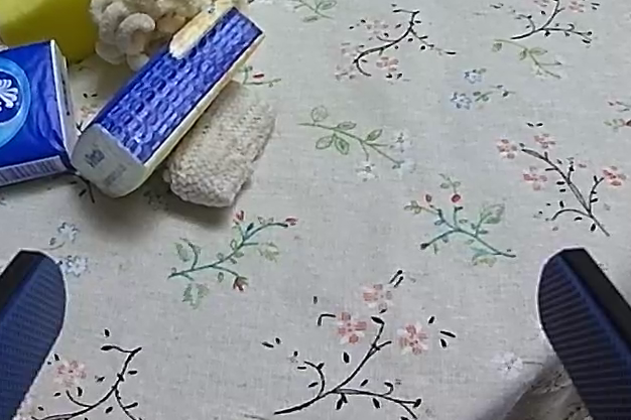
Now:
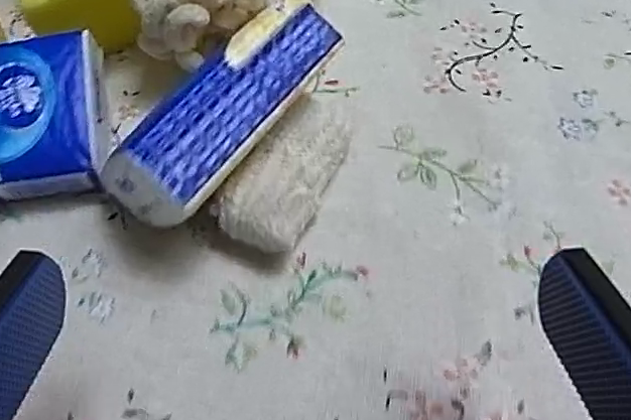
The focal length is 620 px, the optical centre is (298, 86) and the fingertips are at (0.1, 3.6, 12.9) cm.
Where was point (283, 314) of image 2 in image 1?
[228, 259]
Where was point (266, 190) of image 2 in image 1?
[207, 157]
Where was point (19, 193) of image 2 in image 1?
[3, 179]
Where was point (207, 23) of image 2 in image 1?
[152, 29]
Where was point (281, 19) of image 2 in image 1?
[212, 19]
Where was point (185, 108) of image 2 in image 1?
[139, 90]
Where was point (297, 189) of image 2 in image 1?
[232, 155]
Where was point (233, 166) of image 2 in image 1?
[179, 136]
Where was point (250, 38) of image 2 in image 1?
[188, 35]
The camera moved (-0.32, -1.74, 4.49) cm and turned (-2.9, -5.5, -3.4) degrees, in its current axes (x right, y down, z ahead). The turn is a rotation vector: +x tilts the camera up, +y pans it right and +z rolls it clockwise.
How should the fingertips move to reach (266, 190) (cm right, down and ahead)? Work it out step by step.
In image 1: (207, 157)
Lens distortion: small
Corrected for the turn = (207, 157) rotated by (2.9, 5.5, 3.4) degrees = (264, 121)
Parallax in y = 121 − 190 = -69 px
Pixels from centre = 121 − 86 = 35 px
Depth = (focal length × move down − pixels from centre × move ahead) / parallax = (620 × (-1.74) − 35 × 4.49) / (-69) = (-1078.8 − 157.15) / (-69) = -1235.95 / (-69) = 17.9 cm
Right of the camera = (x − centre x) × depth / focal length = (266 − 298) × 17.9 / 620 = -0.9 cm
Down from the camera = (y − centre y) × depth / focal length = (190 − 86) × 17.9 / 620 = 3.0 cm
From the fingertips = (right, down, depth) − fingertips = (-0.9, 3.0, 17.9) − (0.1, 3.6, 12.9) = (-1.0, -0.6, 5.0) cm
If I closed now, would that point be between the fingertips? no
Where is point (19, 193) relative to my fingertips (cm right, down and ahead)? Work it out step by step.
In image 1: (3, 179)
Lens distortion: large, but it has little effect on this depth
Corrected for the turn = (3, 179) rotated by (2.9, 5.5, 3.4) degrees = (71, 129)
Parallax in y = 129 − 193 = -64 px
Pixels from centre = 129 − 86 = 43 px
Depth = (focal length × move down − pixels from centre × move ahead) / parallax = (620 × (-1.74) − 43 × 4.49) / (-64) = (-1078.8 − 193.07) / (-64) = -1271.87 / (-64) = 19.9 cm
Right of the camera ≈ -9.7 cm
Down from the camera ≈ 3.8 cm
From the fingertips = (right, down, depth) − fingertips = (-9.7, 3.8, 19.9) − (0.1, 3.6, 12.9) = (-9.8, 0.2, 7.0) cm
If I closed now, would that point be between the fingertips? no
